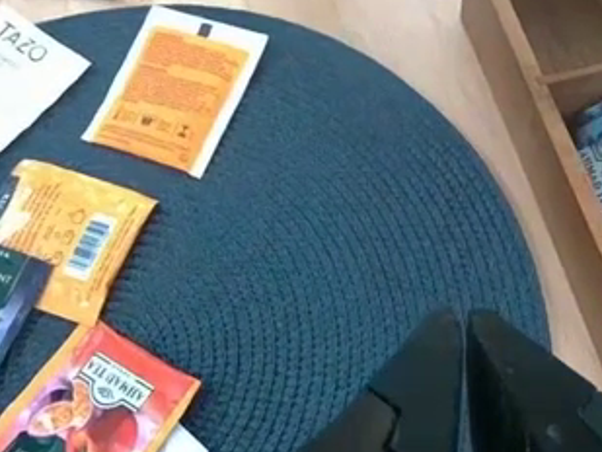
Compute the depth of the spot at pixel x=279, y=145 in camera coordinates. 31.5 cm
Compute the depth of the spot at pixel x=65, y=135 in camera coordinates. 33.5 cm
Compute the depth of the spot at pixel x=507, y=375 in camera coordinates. 7.7 cm
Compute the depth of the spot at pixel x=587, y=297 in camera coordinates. 25.4 cm
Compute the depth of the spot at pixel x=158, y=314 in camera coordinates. 29.0 cm
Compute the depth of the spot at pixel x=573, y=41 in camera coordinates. 30.9 cm
